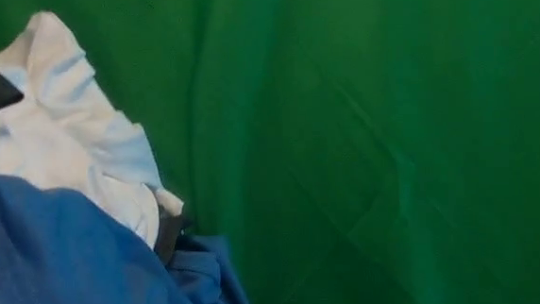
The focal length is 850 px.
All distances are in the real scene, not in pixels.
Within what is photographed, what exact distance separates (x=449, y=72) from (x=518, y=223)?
127 millimetres

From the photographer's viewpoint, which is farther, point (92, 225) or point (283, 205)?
point (283, 205)

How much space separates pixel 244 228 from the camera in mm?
691

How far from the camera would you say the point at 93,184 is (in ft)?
1.855

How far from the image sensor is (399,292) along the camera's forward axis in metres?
0.659

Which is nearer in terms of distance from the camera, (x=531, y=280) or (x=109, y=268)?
(x=109, y=268)

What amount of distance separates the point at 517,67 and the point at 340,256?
200 mm

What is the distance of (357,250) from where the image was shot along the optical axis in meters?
0.667

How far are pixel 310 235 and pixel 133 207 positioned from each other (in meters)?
0.153

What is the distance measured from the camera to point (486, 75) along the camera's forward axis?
24.93 inches

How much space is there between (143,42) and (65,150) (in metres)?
0.153

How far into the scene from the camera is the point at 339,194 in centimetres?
66.6

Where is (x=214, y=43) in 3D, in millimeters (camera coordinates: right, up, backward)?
(-42, 83, -681)

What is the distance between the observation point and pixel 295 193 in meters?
0.676

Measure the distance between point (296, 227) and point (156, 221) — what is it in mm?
120

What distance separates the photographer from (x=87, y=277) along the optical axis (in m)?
0.472

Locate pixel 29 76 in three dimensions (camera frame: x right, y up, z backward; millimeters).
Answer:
(-165, 52, -626)

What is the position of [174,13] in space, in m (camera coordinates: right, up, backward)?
(-0.073, 0.107, -0.689)

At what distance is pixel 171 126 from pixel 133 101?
3.5 cm

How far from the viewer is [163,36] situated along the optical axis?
2.266 feet

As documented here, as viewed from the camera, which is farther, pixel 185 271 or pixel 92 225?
pixel 185 271
